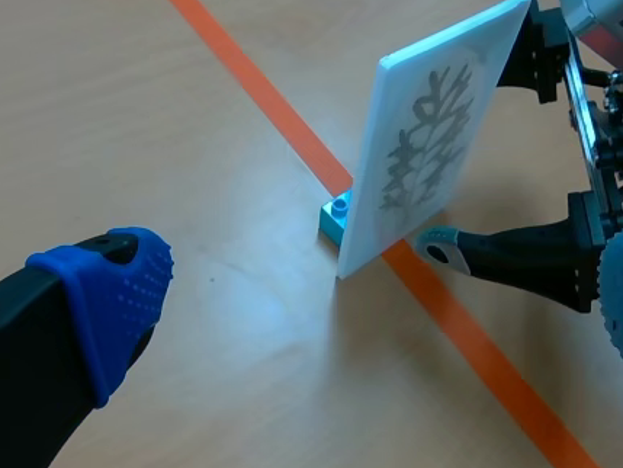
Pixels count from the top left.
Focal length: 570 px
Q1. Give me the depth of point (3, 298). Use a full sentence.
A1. Relative to the camera, point (3, 298) sits at a depth of 3.2 inches.

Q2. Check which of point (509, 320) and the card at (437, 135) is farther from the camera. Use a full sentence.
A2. In terms of distance to the camera, between point (509, 320) and the card at (437, 135) the larger belongs to point (509, 320).

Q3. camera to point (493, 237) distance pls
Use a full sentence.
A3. The distance from the camera to point (493, 237) is 10.3 inches.

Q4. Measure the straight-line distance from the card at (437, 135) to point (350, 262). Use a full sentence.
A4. The card at (437, 135) and point (350, 262) sit about 3.2 inches from each other.

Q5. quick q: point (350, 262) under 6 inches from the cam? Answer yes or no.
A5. No

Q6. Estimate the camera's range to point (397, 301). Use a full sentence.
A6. Relative to the camera, point (397, 301) sits at a depth of 12.4 inches.

